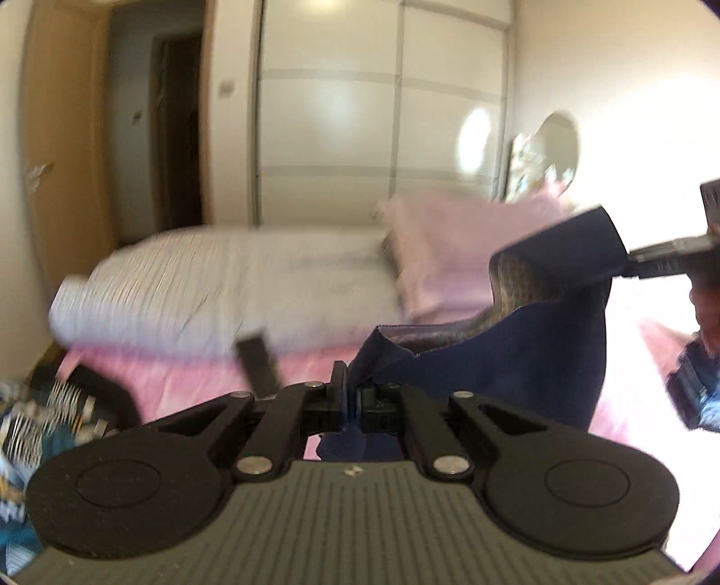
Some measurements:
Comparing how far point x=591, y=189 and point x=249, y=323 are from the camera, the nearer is point x=249, y=323.
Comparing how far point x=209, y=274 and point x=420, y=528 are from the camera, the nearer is point x=420, y=528.
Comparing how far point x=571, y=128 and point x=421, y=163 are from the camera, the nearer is point x=571, y=128.
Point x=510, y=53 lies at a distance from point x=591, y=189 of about 112 centimetres.
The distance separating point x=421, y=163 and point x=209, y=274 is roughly 158 centimetres.
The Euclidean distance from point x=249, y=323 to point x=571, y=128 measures 178 centimetres.
